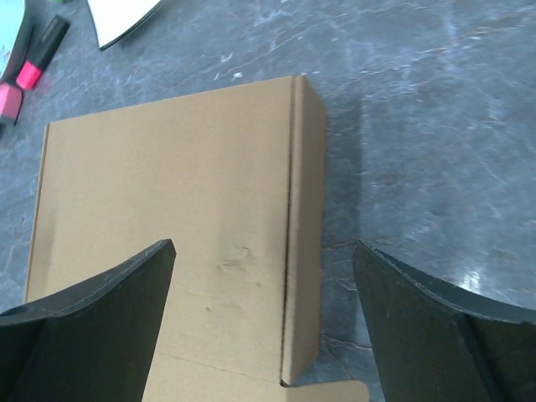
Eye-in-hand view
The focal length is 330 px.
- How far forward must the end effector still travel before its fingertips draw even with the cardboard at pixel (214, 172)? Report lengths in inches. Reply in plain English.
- Ignoring sideways offset, the cardboard at pixel (214, 172) is ahead of the fingertips along the approach axis by 3.0 inches.
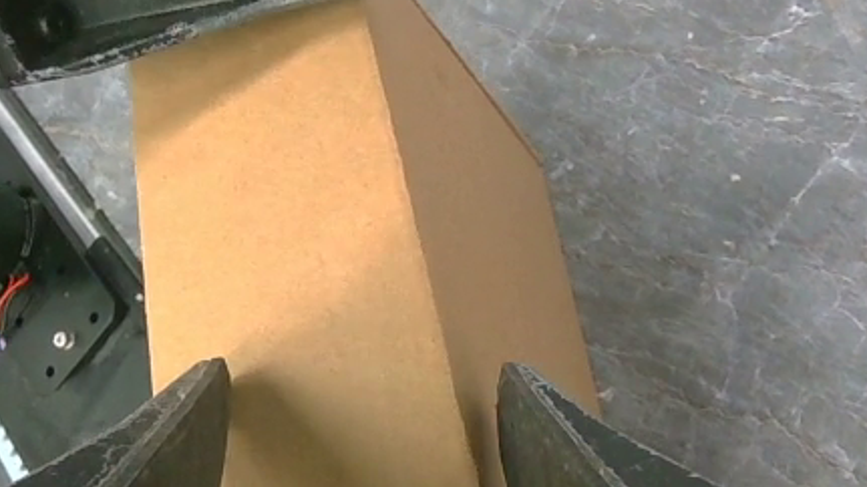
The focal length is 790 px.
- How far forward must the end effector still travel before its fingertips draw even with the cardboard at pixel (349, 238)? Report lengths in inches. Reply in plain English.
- Ignoring sideways offset, the cardboard at pixel (349, 238) is ahead of the fingertips along the approach axis by 0.9 inches.
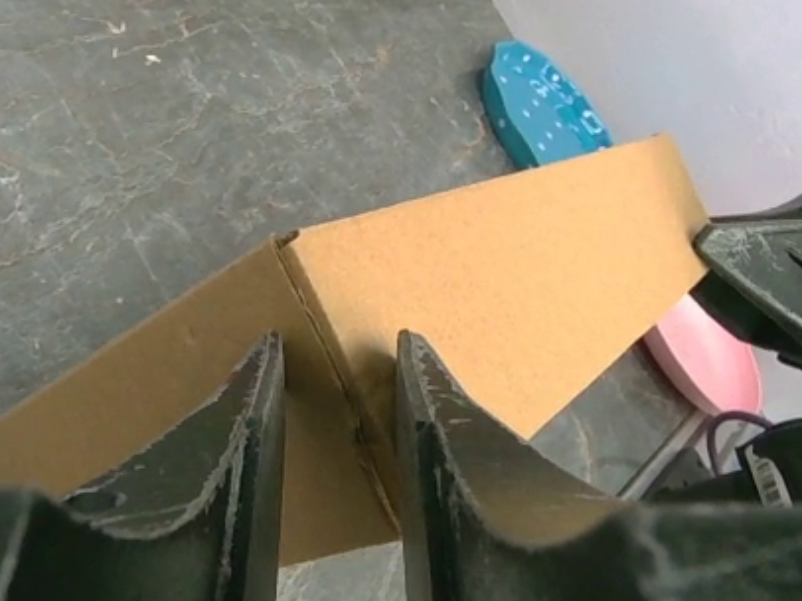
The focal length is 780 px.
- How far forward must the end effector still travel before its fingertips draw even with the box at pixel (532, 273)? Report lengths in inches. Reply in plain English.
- Ignoring sideways offset, the box at pixel (532, 273) is ahead of the fingertips along the approach axis by 1.9 inches.
